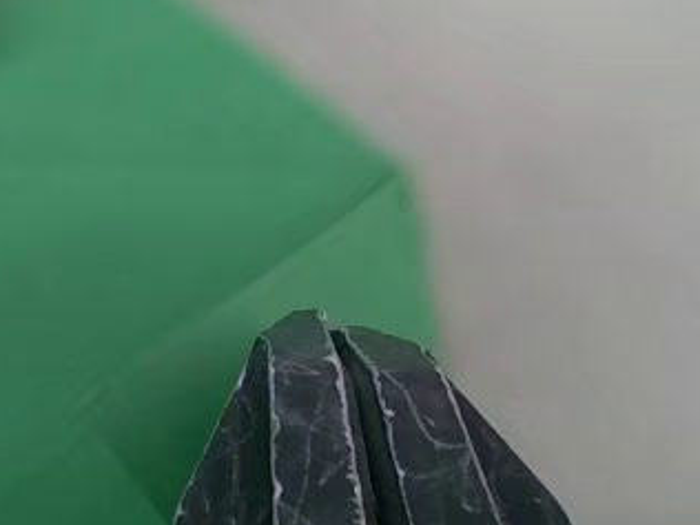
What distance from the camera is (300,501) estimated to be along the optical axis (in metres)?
0.064

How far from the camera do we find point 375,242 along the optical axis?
0.137 metres

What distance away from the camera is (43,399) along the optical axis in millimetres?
99

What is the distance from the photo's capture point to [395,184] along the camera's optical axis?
0.146 metres

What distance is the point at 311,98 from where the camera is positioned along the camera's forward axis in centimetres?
15.4

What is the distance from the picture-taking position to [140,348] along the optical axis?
0.104 m

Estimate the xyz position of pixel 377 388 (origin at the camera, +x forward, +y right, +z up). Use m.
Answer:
(0.074, 0.002, -0.011)

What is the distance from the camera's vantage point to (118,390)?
100mm

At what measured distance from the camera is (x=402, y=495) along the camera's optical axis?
0.065 metres

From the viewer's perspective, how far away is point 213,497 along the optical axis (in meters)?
0.067
